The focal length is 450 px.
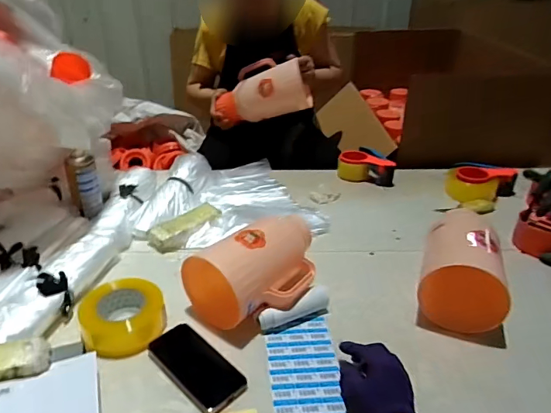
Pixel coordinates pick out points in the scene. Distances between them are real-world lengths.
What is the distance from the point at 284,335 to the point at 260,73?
813 millimetres

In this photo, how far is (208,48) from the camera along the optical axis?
145.3 centimetres

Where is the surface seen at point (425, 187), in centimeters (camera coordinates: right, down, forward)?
(39.9, -5.0, 121.3)

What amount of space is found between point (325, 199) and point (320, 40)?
0.579m

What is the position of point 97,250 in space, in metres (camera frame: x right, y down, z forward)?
(-0.352, 0.087, 0.863)

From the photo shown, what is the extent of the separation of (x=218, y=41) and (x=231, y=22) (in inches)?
2.87

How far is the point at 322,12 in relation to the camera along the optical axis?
1.360 m

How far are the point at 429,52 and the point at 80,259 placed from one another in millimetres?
1425

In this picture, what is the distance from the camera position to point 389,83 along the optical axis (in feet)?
6.004

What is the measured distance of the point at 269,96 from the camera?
1262mm

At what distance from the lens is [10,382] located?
1.980 feet

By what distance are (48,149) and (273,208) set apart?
51.3 cm

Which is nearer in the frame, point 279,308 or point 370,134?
point 279,308

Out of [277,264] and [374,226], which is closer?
[277,264]

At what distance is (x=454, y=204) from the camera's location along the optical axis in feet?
3.523

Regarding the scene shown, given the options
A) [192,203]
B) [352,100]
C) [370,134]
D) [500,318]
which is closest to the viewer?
[500,318]

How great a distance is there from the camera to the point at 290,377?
67.4 cm

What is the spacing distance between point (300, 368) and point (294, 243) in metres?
0.218

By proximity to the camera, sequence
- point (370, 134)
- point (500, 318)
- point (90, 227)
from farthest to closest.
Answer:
point (370, 134) > point (90, 227) > point (500, 318)

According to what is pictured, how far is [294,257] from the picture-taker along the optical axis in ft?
2.657

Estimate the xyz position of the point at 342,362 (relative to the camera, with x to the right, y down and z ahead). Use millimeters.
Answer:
(105, 244, 702)

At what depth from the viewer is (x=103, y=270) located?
86.2 centimetres

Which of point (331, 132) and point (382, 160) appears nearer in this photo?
point (382, 160)
